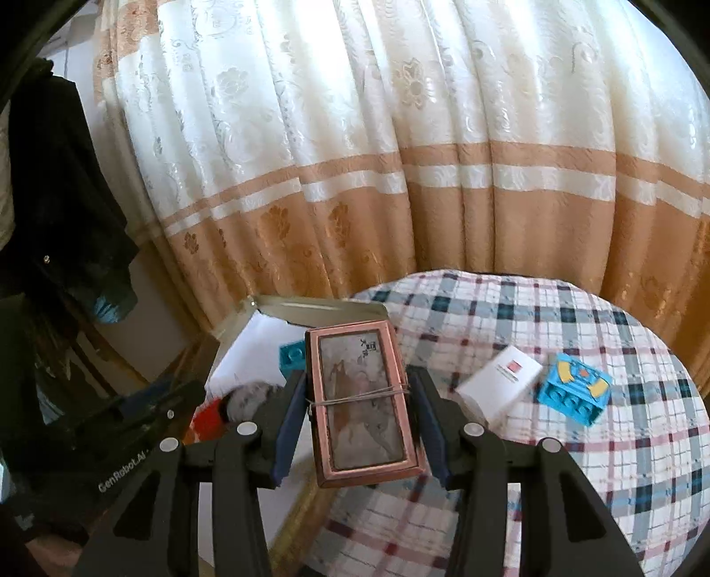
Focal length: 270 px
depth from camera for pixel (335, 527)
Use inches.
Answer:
6.1 inches
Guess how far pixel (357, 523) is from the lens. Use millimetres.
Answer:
157 millimetres
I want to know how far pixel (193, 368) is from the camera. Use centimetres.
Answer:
16.5 centimetres
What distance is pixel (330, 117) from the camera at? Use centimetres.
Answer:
40.6 centimetres
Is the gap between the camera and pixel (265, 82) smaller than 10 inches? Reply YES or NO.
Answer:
NO
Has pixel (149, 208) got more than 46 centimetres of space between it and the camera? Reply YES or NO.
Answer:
YES
